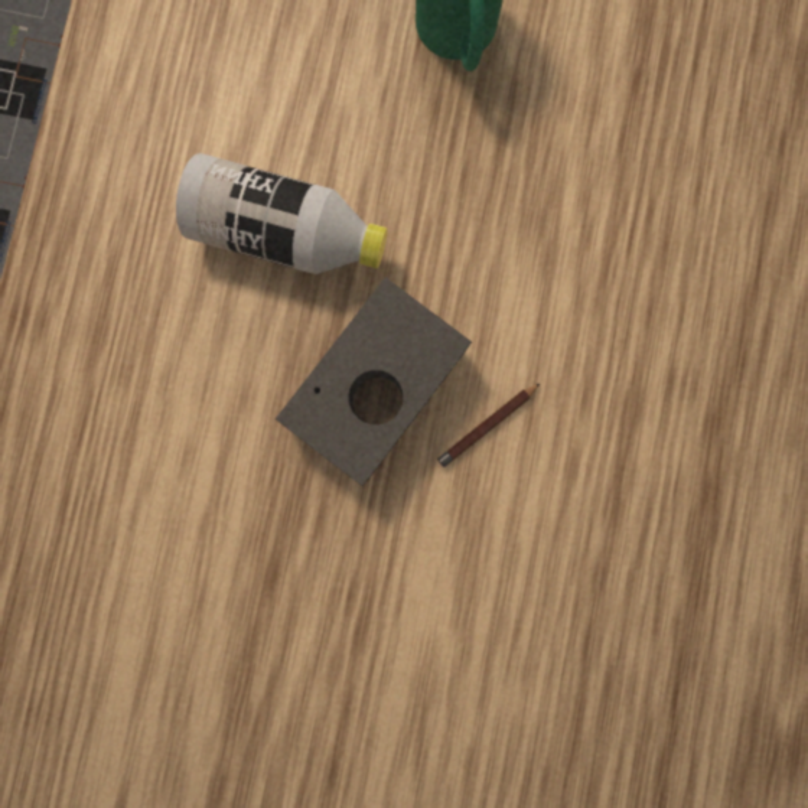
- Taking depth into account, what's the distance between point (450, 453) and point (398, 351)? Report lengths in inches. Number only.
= 3.6
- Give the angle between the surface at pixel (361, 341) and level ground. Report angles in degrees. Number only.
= 0
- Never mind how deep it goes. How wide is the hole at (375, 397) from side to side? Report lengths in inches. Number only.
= 1.5
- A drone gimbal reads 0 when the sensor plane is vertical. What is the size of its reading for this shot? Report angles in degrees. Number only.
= 86
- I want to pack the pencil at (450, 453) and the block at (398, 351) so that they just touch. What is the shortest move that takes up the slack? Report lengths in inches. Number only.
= 1.3
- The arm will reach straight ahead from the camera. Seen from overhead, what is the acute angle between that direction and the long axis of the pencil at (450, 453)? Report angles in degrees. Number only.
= 47
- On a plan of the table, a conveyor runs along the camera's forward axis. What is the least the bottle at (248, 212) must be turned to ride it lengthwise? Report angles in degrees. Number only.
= 79
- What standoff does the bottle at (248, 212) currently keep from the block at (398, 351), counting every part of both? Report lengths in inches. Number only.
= 0.5
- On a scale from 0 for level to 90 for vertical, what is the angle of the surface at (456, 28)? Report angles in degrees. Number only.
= 90
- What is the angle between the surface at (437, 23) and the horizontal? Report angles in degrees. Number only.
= 90
